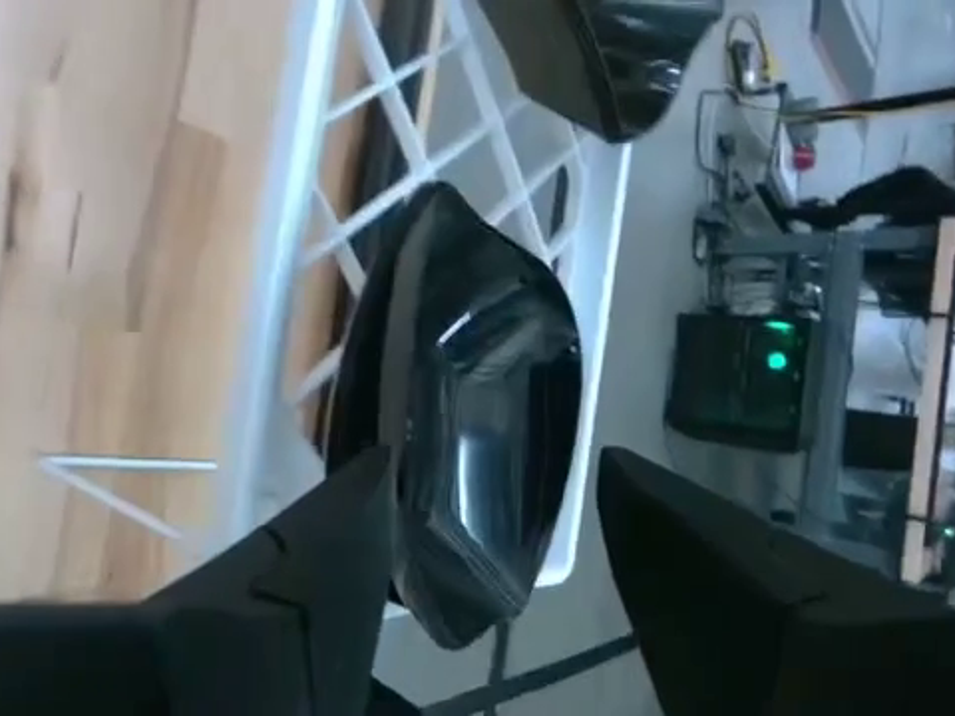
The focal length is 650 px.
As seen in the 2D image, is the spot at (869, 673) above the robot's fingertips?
no
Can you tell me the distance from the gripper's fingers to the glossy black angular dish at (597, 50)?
roughly 4.4 in
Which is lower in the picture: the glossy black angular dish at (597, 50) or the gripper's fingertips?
the gripper's fingertips
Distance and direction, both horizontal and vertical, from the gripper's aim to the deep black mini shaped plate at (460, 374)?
left: 0.2 in; up: 0.1 in
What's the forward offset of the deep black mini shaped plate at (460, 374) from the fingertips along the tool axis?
roughly 1.5 in
